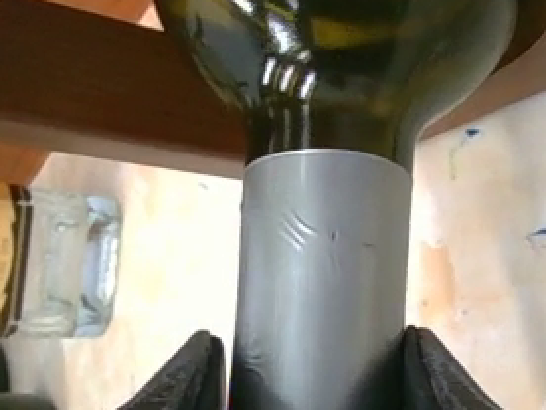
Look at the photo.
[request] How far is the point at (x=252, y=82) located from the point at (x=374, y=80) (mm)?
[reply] 19 mm
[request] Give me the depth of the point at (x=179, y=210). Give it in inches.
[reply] 13.1 in
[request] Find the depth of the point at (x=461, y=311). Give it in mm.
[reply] 205 mm
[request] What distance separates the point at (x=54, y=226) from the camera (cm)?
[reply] 35.9 cm
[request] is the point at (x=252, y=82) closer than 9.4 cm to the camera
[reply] No
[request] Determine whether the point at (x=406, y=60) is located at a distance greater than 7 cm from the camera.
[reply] Yes
